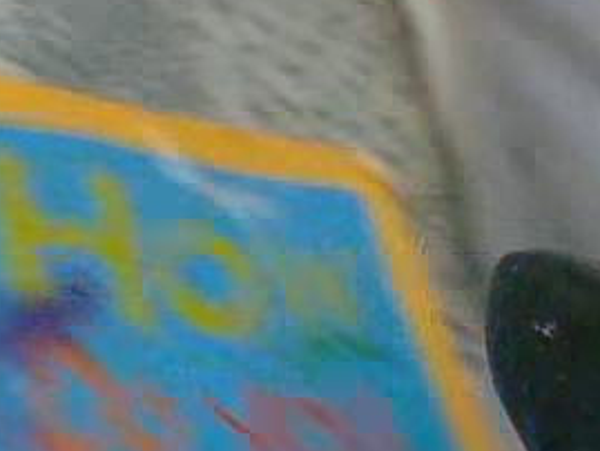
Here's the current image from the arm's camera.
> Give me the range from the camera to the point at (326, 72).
about 31.3 cm
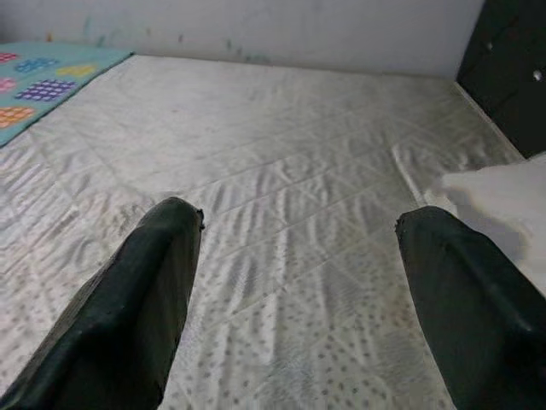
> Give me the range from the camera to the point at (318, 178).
about 75.3 cm
